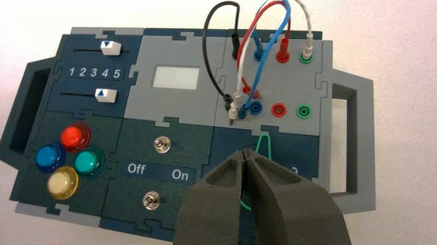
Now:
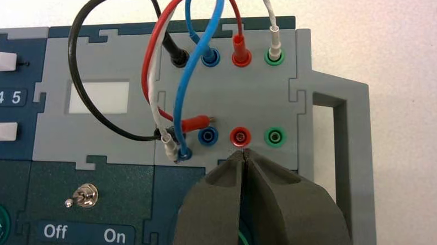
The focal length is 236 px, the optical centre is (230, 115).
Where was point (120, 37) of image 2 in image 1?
[195, 37]
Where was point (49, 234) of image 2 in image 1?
[131, 170]
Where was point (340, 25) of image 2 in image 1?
[355, 45]
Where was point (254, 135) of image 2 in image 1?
[289, 109]
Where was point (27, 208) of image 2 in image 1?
[117, 151]
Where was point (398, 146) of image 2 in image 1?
[399, 141]
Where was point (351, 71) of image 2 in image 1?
hidden
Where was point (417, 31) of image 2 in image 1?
[417, 53]
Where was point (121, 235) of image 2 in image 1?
[184, 175]
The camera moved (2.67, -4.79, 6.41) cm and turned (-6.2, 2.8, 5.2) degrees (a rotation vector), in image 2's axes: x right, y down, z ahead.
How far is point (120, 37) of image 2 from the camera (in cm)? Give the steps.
Match in image 1: (195, 37)
Lens distortion: small
With the camera's turn undone = (195, 37) rotated by (6.2, -2.8, -5.2) degrees = (173, 11)
Shift in x = 173 - 120 = 53 px
Pixels from centre = 173 - 230 = -57 px
Depth = (focal length * move right - pixels from centre * move ahead) / shift = (236 * 2.67 - (-57) * 6.41) / 53 = (630.12 - (-365.37)) / 53 = 995.49 / 53 = 18.8 cm
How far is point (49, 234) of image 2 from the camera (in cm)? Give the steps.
Match in image 1: (131, 170)
Lens distortion: small
With the camera's turn undone = (131, 170) rotated by (6.2, -2.8, -5.2) degrees = (124, 154)
Shift in y = 154 - 234 = -80 px
Pixels from centre = 154 - 115 = 39 px
Depth = (focal length * move down - pixels from centre * move ahead) / shift = (236 * (-4.79) - 39 * 6.41) / (-80) = (-1130.44 - 249.99) / (-80) = -1380.43 / (-80) = 17.3 cm
